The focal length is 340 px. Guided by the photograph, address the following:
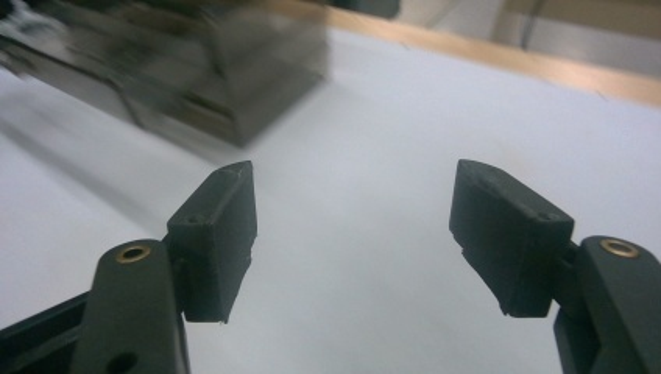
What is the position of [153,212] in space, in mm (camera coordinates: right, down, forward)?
(-123, 18, 236)

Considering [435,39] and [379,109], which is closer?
[379,109]

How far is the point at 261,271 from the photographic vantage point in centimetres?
20.3

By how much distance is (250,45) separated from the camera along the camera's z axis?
0.239 metres

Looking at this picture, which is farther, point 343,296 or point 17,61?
point 17,61

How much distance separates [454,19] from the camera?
2.246m

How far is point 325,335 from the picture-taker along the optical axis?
0.581ft

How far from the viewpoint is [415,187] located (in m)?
0.246

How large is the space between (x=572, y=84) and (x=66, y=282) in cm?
47.6

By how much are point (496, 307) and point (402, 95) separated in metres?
0.210

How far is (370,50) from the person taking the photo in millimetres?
391

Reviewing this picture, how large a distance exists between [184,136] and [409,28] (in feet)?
1.145

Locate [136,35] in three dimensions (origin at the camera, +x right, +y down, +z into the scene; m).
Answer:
(-0.147, -0.115, 0.255)

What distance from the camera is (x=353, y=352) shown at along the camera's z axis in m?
0.171

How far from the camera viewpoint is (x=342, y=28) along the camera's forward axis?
0.475 metres

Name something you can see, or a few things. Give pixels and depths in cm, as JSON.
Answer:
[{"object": "box", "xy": [194, 70], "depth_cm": 21.6}]

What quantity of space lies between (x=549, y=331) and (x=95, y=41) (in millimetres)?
388

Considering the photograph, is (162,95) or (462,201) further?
(162,95)
